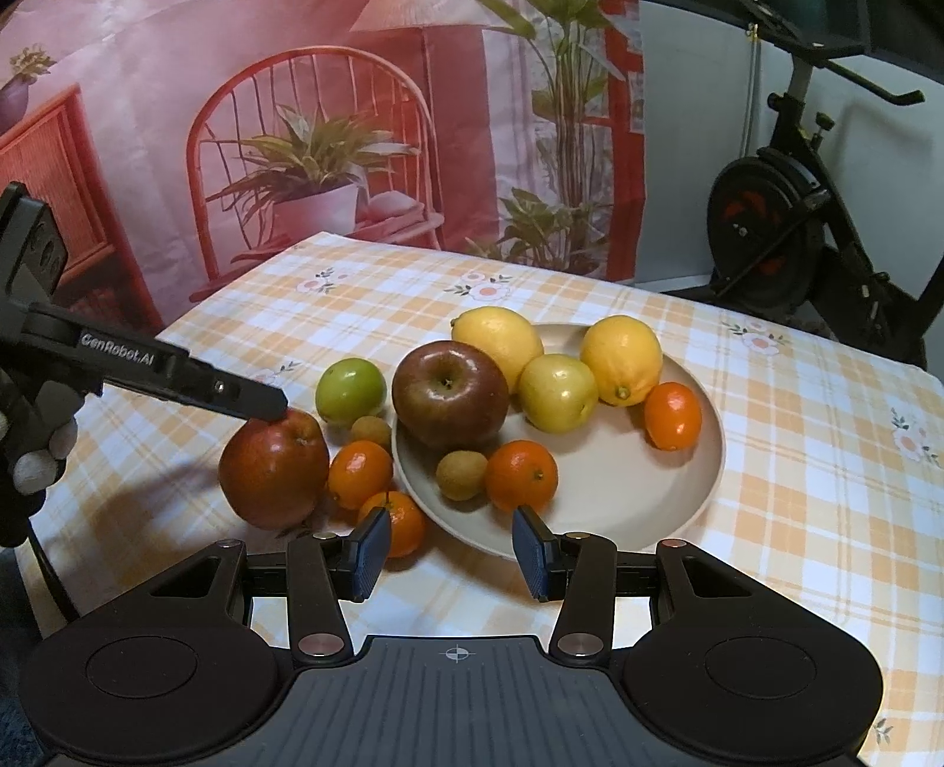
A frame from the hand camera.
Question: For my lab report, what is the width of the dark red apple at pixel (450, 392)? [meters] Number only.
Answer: 0.061

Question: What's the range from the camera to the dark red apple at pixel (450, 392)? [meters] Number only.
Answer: 0.226

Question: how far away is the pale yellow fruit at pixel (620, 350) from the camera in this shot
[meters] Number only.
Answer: 0.245

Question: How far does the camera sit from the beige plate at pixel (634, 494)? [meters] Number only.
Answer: 0.226

